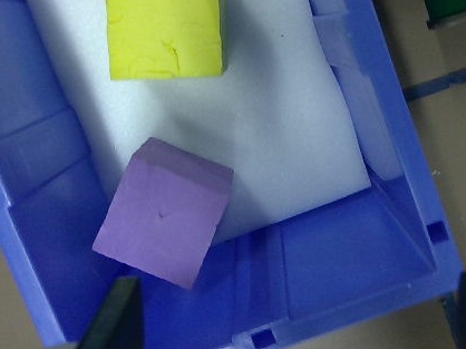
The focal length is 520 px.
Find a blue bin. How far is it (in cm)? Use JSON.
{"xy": [365, 203], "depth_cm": 33.7}
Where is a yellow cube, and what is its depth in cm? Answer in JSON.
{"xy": [165, 21], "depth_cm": 27.6}
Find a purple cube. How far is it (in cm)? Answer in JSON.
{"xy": [165, 212], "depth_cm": 28.5}
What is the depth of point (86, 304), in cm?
27.7
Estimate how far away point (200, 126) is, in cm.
34.2
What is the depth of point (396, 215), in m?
0.300
